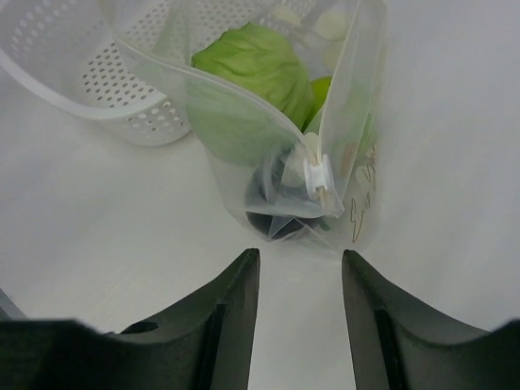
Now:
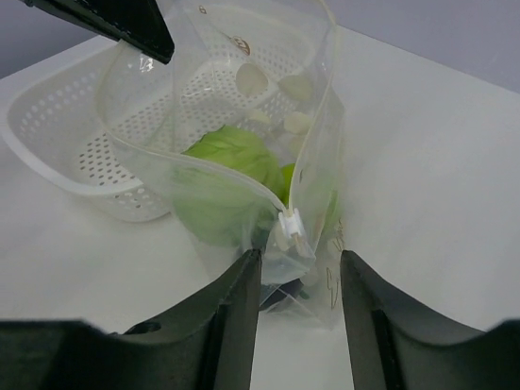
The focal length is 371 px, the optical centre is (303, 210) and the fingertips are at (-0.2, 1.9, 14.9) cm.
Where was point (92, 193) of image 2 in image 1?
[104, 116]
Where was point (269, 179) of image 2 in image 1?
[296, 91]
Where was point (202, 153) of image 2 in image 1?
[221, 54]
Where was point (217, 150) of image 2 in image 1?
[238, 51]
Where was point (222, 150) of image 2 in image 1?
[243, 52]
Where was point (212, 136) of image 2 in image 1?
[233, 34]
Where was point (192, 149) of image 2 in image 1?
[209, 48]
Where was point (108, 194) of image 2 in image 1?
[120, 116]
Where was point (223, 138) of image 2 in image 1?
[245, 37]
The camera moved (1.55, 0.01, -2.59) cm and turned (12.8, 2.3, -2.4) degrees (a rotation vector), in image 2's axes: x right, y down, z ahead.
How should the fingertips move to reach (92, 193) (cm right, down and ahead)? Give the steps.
Same point in image 1: (104, 116)
Lens distortion: small
Corrected for the turn = (104, 116) rotated by (-12.8, -2.3, 2.4) degrees = (94, 191)
Disparity in x = 94 - 92 = 2 px, too small to triangulate
Estimated depth: about 32.8 cm
Right of the camera: about -18.9 cm
Down from the camera: about -1.6 cm
Offset = (right, down, depth) - fingertips = (-18.9, -1.6, 32.8) - (-0.2, 1.9, 14.9) = (-18.7, -3.5, 17.9) cm
Would the fingertips close on that exact spot? no
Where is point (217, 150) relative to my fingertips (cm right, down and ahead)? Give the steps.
Same point in image 1: (238, 51)
Lens distortion: small
Corrected for the turn = (238, 51) rotated by (-12.8, -2.3, 2.4) degrees = (232, 138)
Disparity in x = 232 - 217 = 15 px
Pixels from centre = 232 - 303 = -71 px
Depth = (focal length * move right - pixels from centre * move ahead) / disparity = (371 * 1.55 - (-71) * (-2.59)) / 15 = (575.05 - 183.89) / 15 = 391.16 / 15 = 26.1 cm
Right of the camera = (x - centre x) * depth / focal length = (217 - 303) * 26.1 / 371 = -6.1 cm
Down from the camera = (y - centre y) * depth / focal length = (150 - 210) * 26.1 / 371 = -4.2 cm
Offset = (right, down, depth) - fingertips = (-6.1, -4.2, 26.1) - (-0.2, 1.9, 14.9) = (-5.9, -6.1, 11.2) cm
Would the fingertips close on that exact spot? no
